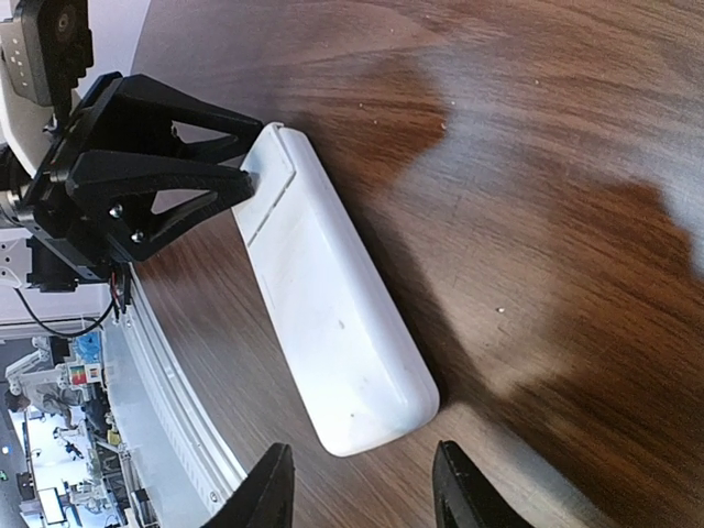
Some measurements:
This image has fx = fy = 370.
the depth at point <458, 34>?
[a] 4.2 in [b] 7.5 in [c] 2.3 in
[a] 4.2 in
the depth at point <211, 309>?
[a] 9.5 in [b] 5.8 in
[a] 9.5 in
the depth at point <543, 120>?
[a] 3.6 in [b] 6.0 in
[a] 3.6 in
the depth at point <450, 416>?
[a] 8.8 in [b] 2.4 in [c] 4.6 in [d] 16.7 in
[c] 4.6 in
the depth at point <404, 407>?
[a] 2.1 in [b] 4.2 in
[b] 4.2 in
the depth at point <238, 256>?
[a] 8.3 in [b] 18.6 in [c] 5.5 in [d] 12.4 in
[a] 8.3 in
